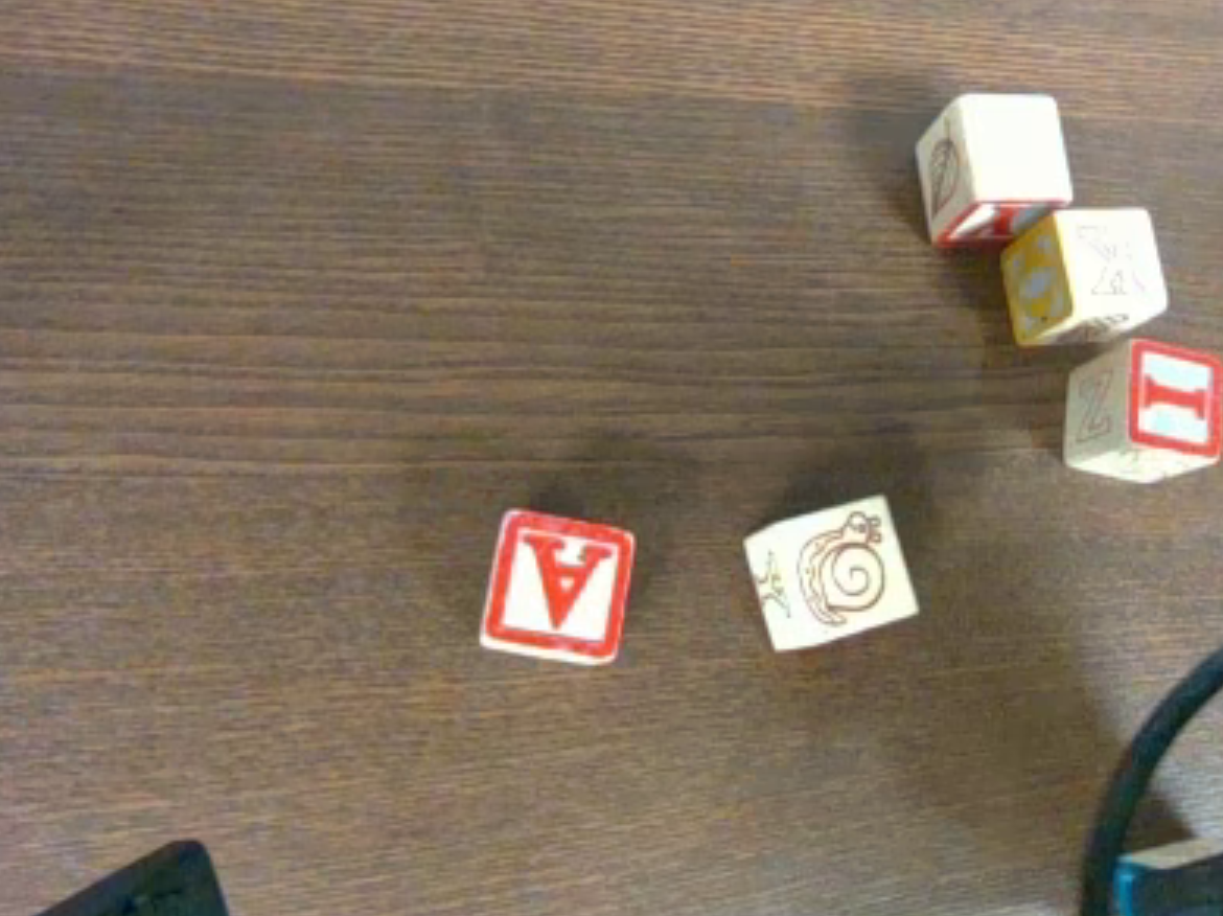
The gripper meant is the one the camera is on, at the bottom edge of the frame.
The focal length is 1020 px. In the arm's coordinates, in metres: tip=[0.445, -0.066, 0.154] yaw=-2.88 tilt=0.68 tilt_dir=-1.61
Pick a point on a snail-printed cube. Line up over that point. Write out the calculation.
Snail-printed cube: at (826, 559)
Going straight down, the gripper lands at: (571, 789)
Offset right in the image ≈ 0.055 m
Offset up in the image ≈ 0.055 m
Image right, in the arm's axes = (cos(yaw), sin(yaw)) = (cos(-2.88), sin(-2.88)) = (-0.966, -0.259)
Image up, in the arm's axes = (-sin(yaw), cos(yaw)) = (0.259, -0.966)
Move = offset right × image right + offset up × image up = 0.055 × (-0.966, -0.259) + 0.055 × (0.259, -0.966) = (-0.039, -0.067) m
Goal = tip + move = (0.445, -0.066) + (-0.039, -0.067) = (0.406, -0.133) m
Length of the move = √((-0.039)² + (-0.067)²) = 0.078 m
Lined up before the move (within 0.02 m)? 0.078 ≥ 0.02, so no
